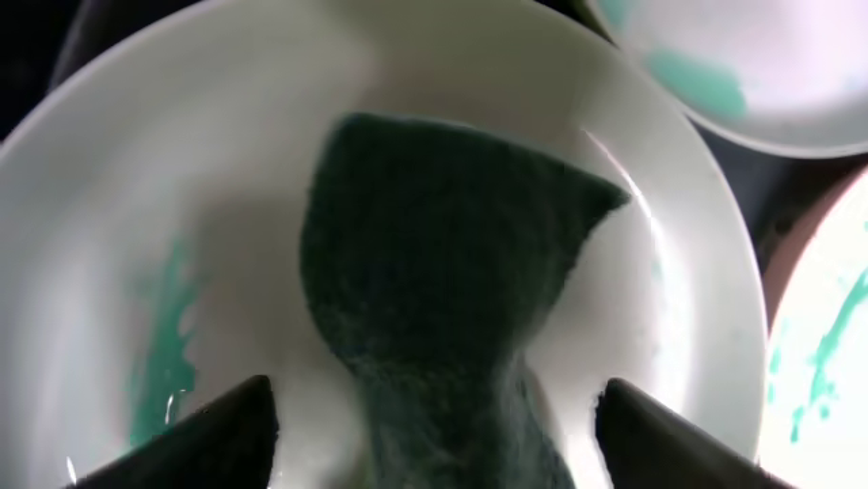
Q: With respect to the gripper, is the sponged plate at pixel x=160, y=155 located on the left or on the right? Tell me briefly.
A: For the sponged plate at pixel x=160, y=155, it's left.
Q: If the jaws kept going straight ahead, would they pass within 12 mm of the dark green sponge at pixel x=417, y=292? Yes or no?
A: no
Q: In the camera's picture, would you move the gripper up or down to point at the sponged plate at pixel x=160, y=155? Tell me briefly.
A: Direction: up.
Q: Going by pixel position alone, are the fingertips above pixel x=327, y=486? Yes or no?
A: Yes.
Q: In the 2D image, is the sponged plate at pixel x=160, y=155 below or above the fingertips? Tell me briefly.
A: In the 2D image, the sponged plate at pixel x=160, y=155 is above the fingertips.
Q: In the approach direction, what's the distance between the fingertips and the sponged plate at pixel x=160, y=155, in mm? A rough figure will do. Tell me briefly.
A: The sponged plate at pixel x=160, y=155 is 15 mm ahead.
